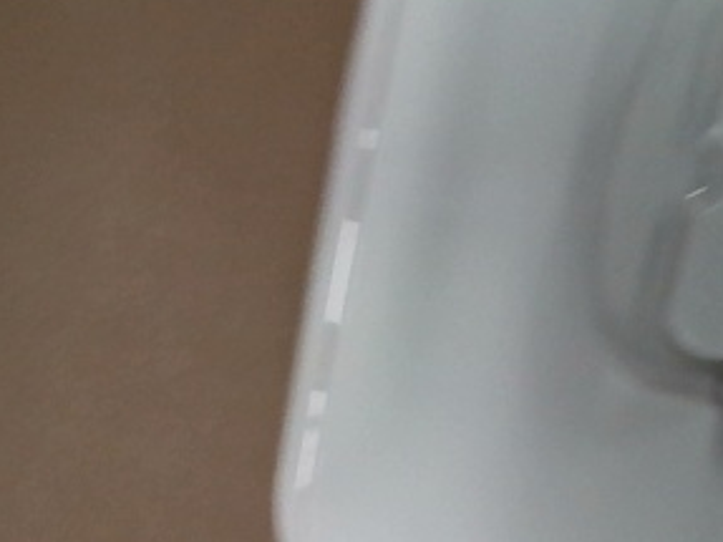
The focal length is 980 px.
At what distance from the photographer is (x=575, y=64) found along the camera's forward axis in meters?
0.25

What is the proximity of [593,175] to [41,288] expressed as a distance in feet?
0.49

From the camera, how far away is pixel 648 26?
9.85 inches

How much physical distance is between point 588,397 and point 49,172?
155 mm

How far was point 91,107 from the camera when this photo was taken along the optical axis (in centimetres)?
25.3

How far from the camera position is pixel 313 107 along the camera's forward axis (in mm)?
250

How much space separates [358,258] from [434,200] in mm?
24

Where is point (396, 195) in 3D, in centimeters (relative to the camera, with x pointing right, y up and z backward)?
(0.9, 1.9, -25.2)

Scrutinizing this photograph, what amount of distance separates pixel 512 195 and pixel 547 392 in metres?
0.05

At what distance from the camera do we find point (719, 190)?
25.7 cm

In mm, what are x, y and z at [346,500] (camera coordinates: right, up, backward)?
(-4, -62, -262)

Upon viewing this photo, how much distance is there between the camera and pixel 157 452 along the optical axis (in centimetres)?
26.5

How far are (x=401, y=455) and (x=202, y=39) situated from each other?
0.12m

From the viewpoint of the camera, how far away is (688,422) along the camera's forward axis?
264mm

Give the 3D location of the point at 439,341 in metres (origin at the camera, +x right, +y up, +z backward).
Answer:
(0.020, -0.019, -0.257)

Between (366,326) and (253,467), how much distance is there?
52 millimetres

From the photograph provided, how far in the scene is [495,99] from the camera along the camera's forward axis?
250 millimetres

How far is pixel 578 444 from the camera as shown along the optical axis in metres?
0.26
